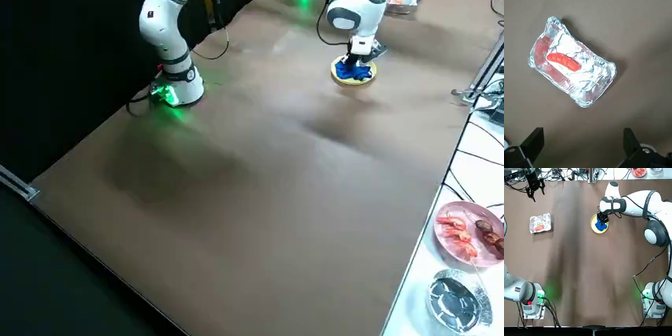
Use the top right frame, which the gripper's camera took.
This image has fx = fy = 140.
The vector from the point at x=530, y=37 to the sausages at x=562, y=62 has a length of 12.4 cm.
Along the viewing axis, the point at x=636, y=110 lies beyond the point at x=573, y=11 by 5.6 cm.
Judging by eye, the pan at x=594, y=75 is 39.6 cm from the camera.
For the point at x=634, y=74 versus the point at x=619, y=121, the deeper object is the point at x=619, y=121.
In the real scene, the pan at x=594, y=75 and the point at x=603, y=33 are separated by 11.6 cm, point to point.
